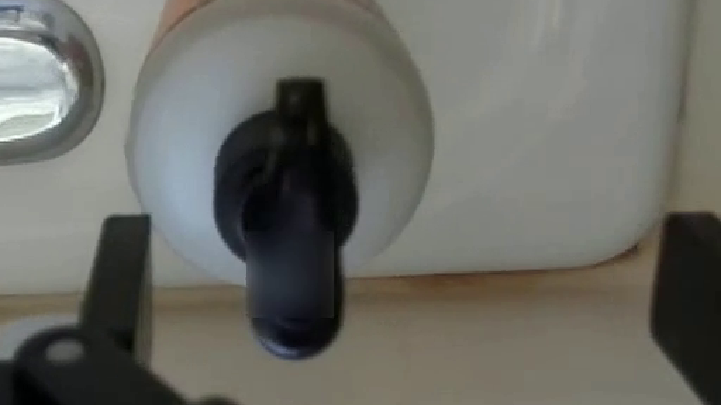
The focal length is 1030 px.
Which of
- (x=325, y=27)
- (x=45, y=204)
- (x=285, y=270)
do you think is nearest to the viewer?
(x=285, y=270)

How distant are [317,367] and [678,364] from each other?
183mm

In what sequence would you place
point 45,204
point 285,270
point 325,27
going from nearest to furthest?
1. point 285,270
2. point 325,27
3. point 45,204

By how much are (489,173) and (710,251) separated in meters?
0.202

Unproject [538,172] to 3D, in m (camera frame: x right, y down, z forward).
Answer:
(0.058, -0.011, 0.356)

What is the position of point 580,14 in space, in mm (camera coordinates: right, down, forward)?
(68, -60, 336)

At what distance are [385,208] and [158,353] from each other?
15.8 centimetres

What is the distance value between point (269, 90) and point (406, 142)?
3.0cm

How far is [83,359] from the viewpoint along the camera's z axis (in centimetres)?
11.4

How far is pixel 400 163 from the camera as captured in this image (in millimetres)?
204

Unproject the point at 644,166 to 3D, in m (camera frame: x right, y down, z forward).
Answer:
(0.093, -0.013, 0.361)

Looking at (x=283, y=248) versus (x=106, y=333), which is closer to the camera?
(x=106, y=333)

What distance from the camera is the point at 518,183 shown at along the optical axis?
357 millimetres

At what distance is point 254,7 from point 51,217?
163 millimetres

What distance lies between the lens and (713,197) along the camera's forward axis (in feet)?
1.217

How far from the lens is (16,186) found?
0.328 metres

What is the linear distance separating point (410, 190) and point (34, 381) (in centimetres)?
11.1

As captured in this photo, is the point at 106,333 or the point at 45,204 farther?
the point at 45,204

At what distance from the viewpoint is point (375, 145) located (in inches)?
7.88

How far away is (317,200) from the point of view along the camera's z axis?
0.169m

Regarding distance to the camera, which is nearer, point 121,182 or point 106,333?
point 106,333

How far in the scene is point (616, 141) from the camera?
355 mm

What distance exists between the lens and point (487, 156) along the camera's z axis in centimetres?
35.1
